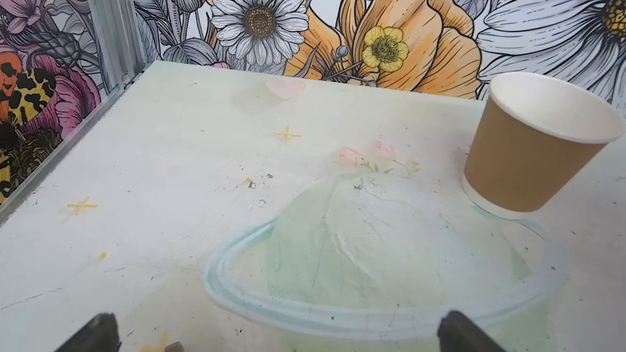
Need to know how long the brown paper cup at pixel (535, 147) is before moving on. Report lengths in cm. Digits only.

11

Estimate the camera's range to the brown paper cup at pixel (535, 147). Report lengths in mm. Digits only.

232

